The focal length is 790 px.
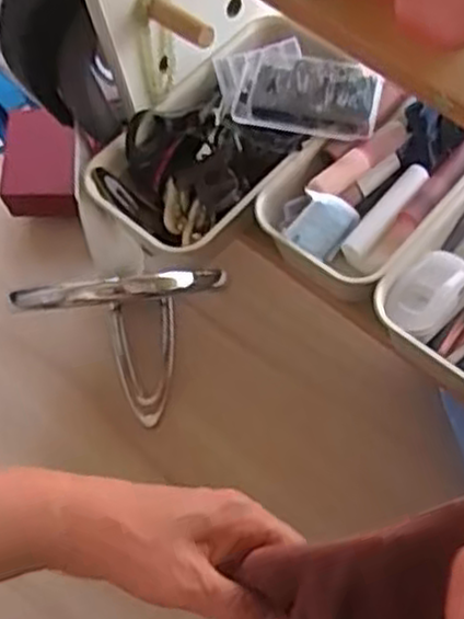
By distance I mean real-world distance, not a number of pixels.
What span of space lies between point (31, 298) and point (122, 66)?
158mm

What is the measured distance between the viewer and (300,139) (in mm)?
544

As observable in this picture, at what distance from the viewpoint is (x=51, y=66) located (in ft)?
1.79

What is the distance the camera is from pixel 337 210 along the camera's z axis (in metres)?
0.52

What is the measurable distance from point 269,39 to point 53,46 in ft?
0.49

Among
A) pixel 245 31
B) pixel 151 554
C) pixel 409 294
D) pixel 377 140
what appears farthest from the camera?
pixel 245 31

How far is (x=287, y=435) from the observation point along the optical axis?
0.62 m

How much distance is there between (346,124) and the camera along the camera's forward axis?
1.762ft

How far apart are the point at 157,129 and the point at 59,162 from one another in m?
0.14

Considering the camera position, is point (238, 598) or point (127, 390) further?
point (127, 390)

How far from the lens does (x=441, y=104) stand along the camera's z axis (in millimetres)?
321

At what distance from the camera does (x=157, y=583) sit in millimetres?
350

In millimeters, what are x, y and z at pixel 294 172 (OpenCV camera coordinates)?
(43, -90, 538)

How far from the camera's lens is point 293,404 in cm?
62.3

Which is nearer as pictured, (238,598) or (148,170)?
(238,598)

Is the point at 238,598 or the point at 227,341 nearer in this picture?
the point at 238,598

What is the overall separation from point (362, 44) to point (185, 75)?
26.5cm

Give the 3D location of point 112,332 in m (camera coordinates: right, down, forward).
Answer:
(-0.093, 0.020, 0.649)

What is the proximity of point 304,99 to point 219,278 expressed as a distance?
13.1 centimetres

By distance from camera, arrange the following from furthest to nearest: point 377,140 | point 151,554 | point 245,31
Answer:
point 245,31
point 377,140
point 151,554

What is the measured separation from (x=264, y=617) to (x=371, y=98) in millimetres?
345

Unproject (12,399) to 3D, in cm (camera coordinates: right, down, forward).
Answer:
(-17.1, 7.3, 64.9)

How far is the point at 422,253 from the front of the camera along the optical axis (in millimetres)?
495
